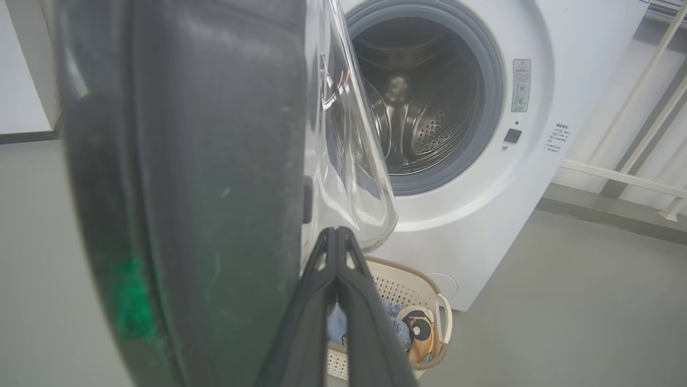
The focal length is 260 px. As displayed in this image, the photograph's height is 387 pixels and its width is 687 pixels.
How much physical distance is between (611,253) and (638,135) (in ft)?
1.892

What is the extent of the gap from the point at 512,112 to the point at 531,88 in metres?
0.042

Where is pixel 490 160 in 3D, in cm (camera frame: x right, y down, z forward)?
(25.7, -4.9, 46.1)

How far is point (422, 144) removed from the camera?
19.70 inches

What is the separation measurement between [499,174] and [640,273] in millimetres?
966

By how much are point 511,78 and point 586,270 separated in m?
0.863

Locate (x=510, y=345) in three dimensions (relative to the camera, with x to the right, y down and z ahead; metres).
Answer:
(0.378, 0.355, 0.588)

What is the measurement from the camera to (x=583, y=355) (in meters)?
0.590

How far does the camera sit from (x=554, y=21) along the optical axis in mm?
340

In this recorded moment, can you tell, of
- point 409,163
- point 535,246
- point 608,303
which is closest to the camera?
point 409,163

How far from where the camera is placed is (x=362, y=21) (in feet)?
1.252

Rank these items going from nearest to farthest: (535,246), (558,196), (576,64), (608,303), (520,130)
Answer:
1. (576,64)
2. (520,130)
3. (608,303)
4. (535,246)
5. (558,196)

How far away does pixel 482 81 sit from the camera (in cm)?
40.6

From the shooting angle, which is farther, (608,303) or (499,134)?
(608,303)

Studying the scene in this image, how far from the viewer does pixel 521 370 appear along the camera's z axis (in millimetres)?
540

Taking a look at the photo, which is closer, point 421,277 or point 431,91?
point 431,91

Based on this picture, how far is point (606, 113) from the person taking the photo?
3.573 feet

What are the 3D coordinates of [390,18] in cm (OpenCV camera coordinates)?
(6.7, -24.6, 37.6)

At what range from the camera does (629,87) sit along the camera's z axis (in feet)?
3.371

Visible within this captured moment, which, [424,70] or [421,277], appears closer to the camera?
[424,70]

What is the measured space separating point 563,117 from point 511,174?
114 millimetres

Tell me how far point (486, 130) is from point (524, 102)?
0.216ft

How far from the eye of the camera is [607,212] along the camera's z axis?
46.17 inches
